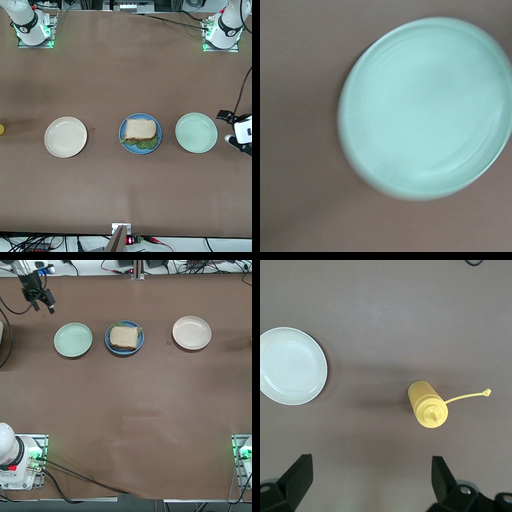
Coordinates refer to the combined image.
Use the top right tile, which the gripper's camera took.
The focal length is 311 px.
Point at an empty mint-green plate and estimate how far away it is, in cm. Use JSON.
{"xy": [429, 107], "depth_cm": 35.6}
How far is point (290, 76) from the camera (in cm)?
30.7
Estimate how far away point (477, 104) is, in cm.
37.1
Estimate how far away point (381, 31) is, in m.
0.315
